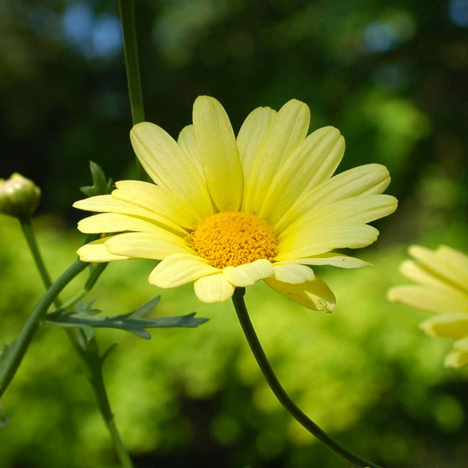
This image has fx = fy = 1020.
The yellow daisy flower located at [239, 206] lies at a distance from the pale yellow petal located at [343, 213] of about 2.8 cm.
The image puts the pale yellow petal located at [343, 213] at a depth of 17.5 cm.
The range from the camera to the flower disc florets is 18.3 cm.
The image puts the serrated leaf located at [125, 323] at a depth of 18.8 cm.
